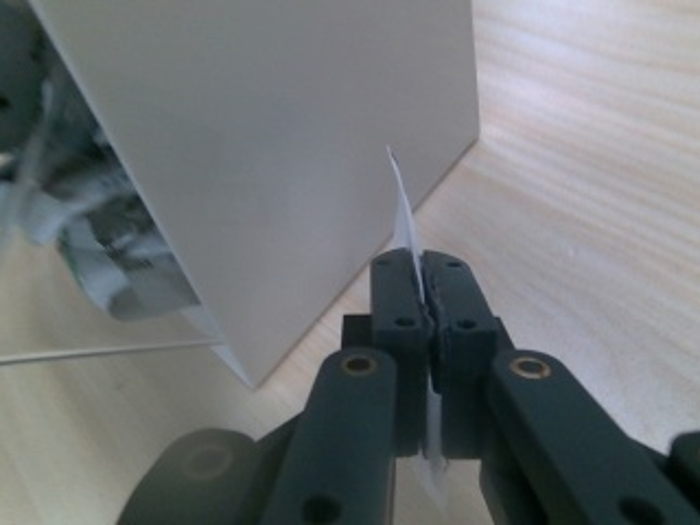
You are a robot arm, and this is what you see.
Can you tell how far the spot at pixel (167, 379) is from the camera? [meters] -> 0.169 meters.
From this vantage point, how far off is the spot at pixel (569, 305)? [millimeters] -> 141 millimeters.
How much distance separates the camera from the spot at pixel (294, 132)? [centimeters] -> 11.5 centimeters.
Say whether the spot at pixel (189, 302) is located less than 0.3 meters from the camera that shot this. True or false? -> True.
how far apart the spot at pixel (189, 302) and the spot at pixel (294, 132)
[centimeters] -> 5.4 centimeters.
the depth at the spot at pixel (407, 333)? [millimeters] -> 79 millimeters.
